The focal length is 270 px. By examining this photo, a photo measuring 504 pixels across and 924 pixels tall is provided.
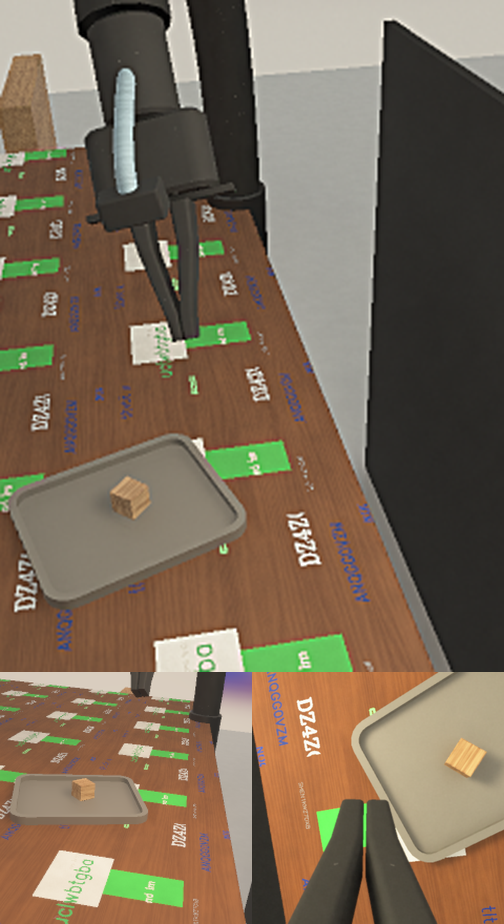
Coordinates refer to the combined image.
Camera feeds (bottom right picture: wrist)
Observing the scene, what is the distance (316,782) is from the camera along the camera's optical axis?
0.879 feet

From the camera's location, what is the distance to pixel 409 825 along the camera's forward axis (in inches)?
9.89

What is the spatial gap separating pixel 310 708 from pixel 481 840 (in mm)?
202

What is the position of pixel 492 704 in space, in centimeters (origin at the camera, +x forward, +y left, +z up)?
(23.7, -9.6, 7.9)

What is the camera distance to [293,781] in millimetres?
272

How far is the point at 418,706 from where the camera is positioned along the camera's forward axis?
0.810 feet

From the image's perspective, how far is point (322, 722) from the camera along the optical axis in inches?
10.43

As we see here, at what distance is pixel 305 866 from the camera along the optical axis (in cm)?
27.2

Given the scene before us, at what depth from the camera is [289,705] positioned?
270mm

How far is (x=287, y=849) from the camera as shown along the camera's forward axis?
0.275 meters

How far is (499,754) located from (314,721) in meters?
0.171

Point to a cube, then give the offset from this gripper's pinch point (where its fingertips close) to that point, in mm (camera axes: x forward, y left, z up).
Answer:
[465, 758], offset (109, -74, 41)

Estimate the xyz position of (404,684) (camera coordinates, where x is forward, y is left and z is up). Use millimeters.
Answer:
(251, -23, 104)
